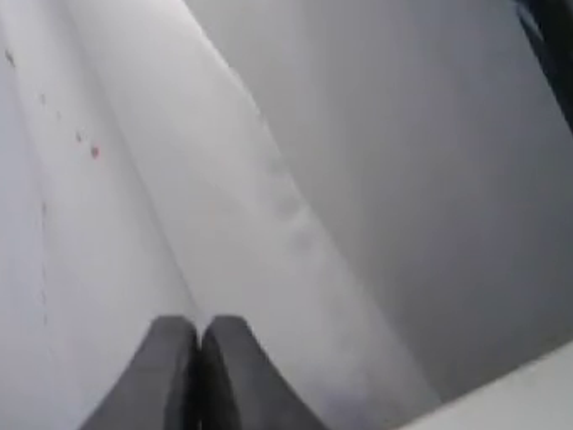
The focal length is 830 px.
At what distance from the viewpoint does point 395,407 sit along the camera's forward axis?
0.856 m

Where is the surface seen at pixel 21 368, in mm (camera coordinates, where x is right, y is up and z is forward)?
(-275, -160, 842)

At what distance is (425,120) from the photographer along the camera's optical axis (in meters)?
0.915

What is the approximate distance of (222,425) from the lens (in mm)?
88

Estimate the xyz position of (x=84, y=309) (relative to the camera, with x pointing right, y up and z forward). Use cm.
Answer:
(-21.0, -9.9, 84.9)

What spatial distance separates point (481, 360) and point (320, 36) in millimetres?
389

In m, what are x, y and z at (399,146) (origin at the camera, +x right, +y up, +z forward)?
(0.120, 0.074, 0.913)

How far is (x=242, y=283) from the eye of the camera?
2.779 ft

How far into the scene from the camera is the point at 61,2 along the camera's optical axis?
87.1 centimetres

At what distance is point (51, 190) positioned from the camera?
0.848 m

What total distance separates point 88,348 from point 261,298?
0.189 m

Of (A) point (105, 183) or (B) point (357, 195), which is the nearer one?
(A) point (105, 183)

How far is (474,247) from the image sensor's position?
36.05 inches

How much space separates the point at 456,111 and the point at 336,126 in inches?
4.96

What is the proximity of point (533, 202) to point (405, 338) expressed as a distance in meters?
0.196

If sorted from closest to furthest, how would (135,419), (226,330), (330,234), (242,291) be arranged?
(135,419)
(226,330)
(242,291)
(330,234)

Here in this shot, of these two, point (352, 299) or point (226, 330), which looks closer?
point (226, 330)

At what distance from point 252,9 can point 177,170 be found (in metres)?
0.210

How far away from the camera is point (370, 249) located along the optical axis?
0.917 meters

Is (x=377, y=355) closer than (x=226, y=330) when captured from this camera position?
No

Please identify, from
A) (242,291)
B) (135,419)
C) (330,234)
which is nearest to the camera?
(135,419)

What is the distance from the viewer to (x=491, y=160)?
91.4 cm

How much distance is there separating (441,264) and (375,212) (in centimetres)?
8.8
